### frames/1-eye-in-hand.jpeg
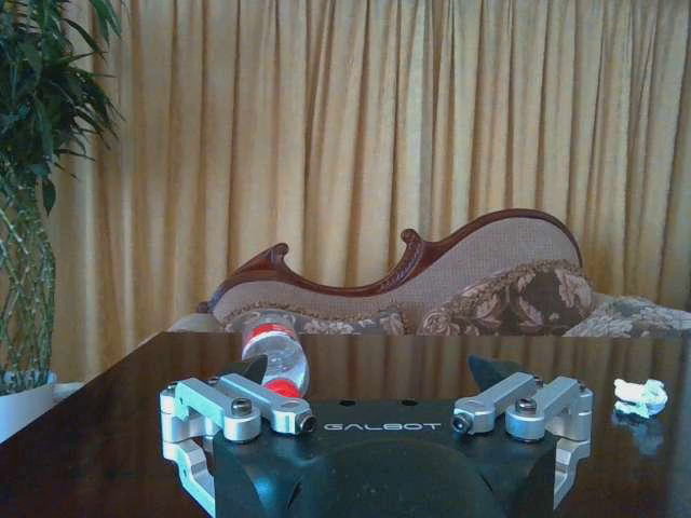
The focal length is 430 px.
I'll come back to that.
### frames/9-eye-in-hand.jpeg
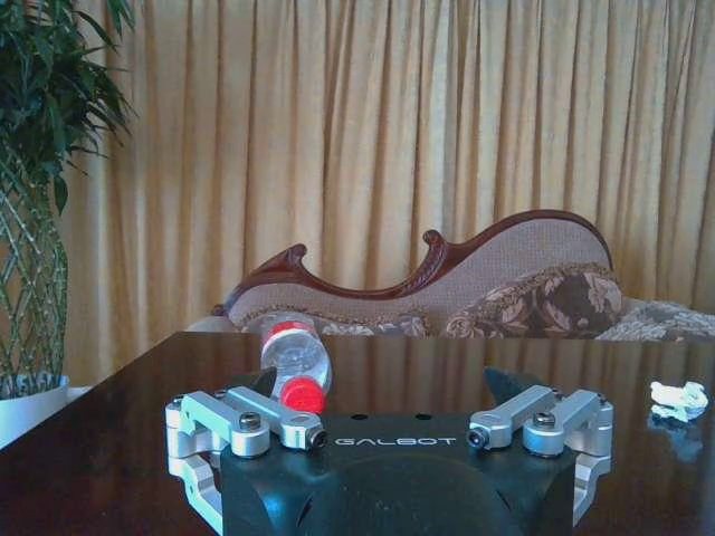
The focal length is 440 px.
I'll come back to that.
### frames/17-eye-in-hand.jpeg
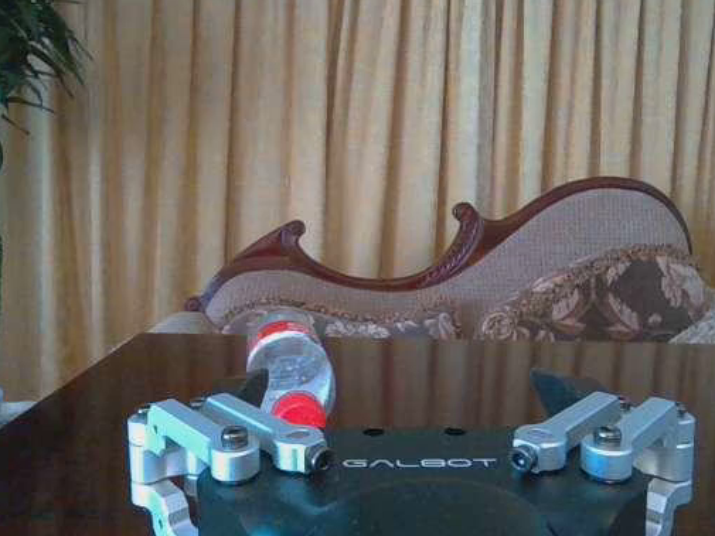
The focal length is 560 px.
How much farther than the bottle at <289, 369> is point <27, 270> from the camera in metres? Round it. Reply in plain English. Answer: Relative to the camera, point <27, 270> is deeper than the bottle at <289, 369> by 1.9 meters.
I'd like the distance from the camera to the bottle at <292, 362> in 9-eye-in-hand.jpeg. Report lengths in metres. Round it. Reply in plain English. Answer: The estimated depth of the bottle at <292, 362> in 9-eye-in-hand.jpeg from the camera is 0.4 meters.
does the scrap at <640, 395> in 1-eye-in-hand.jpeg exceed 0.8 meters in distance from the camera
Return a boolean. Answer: false
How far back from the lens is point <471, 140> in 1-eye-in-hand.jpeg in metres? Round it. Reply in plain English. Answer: From the lens, point <471, 140> in 1-eye-in-hand.jpeg is about 2.4 meters away.
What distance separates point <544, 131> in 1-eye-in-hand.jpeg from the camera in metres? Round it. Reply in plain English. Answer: Point <544, 131> in 1-eye-in-hand.jpeg sits 2.4 meters from the camera.
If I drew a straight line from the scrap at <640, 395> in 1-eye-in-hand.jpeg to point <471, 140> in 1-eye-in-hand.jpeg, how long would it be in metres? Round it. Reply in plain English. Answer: The straight-line distance between the scrap at <640, 395> in 1-eye-in-hand.jpeg and point <471, 140> in 1-eye-in-hand.jpeg is 2.2 meters.
